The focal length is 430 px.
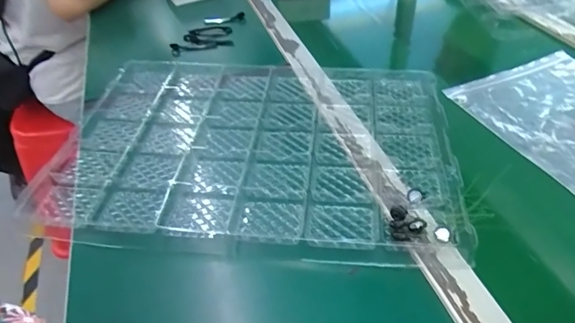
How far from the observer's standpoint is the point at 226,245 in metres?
0.404

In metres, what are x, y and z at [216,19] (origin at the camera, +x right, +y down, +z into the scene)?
(-0.136, -0.273, 0.822)

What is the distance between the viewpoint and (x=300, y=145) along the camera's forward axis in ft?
1.681

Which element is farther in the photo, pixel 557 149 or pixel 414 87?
pixel 414 87

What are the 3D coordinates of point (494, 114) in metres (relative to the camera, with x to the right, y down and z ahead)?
(0.274, -0.063, 0.560)

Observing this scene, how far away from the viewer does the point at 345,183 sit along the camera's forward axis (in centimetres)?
46.8

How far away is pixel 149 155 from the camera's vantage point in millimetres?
506

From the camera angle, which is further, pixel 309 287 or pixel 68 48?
pixel 68 48

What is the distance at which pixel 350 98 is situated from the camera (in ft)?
1.919

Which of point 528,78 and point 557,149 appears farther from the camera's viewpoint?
point 528,78

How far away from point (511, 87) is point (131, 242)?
539 millimetres

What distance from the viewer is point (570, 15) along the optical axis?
2.619 feet

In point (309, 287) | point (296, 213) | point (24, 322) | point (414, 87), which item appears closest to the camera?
point (24, 322)

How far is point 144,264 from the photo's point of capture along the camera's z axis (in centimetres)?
40.1

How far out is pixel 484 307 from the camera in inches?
13.58

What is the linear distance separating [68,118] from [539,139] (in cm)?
106.4

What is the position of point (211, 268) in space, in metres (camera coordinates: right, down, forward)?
(-0.070, 0.098, 0.390)

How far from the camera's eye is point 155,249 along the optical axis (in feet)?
1.339

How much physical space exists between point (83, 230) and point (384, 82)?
425mm

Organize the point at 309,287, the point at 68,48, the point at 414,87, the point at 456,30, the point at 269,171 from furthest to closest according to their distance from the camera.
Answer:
the point at 456,30, the point at 68,48, the point at 414,87, the point at 269,171, the point at 309,287

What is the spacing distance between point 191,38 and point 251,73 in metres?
0.184

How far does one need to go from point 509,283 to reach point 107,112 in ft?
1.655

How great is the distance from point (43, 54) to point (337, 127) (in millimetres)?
835
